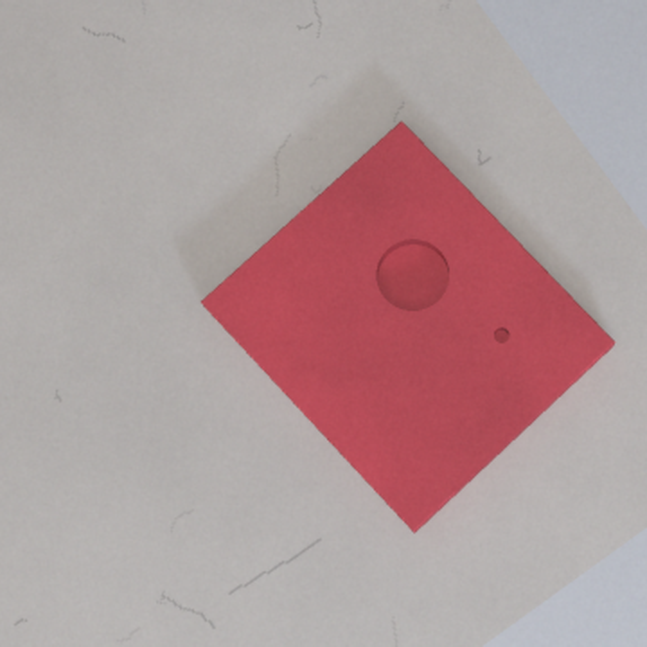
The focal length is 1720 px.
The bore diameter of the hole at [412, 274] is 2.2 centimetres.
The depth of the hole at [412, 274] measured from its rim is 0.8 centimetres.
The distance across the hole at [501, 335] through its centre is 0.5 centimetres.
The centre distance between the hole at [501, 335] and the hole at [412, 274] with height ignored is 3.2 centimetres.
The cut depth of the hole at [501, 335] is 0.5 centimetres.
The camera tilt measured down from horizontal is 79 deg.
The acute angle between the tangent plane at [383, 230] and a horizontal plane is 0 deg.
